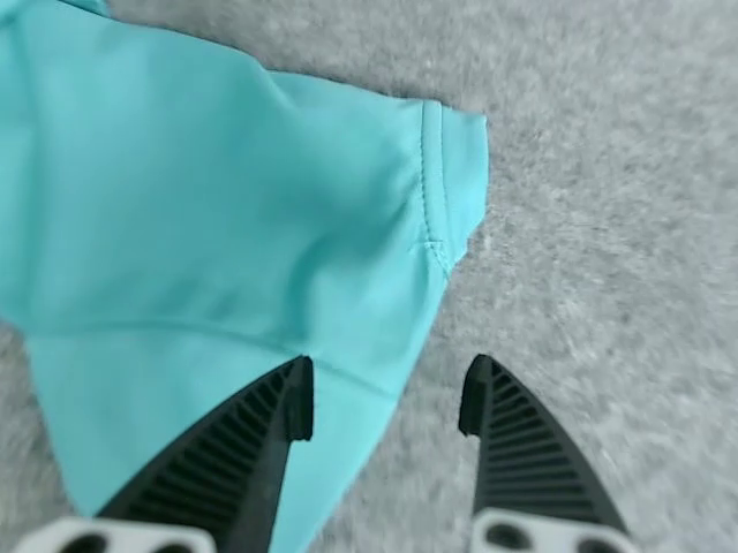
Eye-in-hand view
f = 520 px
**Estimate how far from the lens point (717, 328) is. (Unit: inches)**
8.5 in.

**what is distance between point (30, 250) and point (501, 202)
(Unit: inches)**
7.5 in.

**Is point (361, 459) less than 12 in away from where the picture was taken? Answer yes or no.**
Yes.

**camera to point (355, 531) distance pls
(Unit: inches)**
8.0 in.

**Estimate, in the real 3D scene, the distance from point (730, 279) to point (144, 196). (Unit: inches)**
9.4 in.

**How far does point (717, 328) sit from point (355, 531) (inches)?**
6.6 in.

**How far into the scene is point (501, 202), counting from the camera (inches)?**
8.8 in.

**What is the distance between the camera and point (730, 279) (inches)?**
8.6 in.

